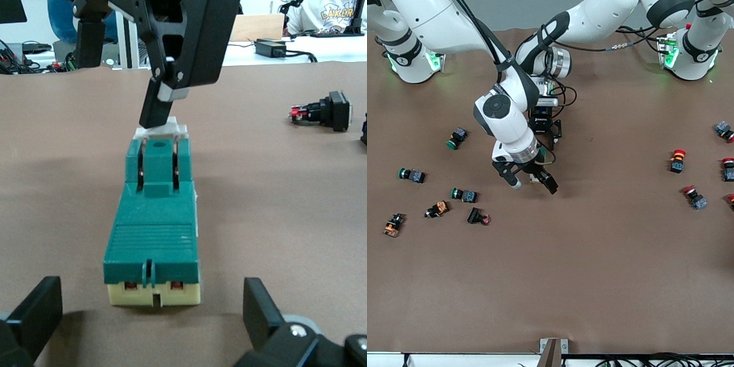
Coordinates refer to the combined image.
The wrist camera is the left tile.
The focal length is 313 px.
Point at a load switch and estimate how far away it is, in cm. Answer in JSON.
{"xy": [152, 230], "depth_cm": 15.6}
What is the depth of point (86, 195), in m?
0.244
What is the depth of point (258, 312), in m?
0.125
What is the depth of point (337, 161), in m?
0.283
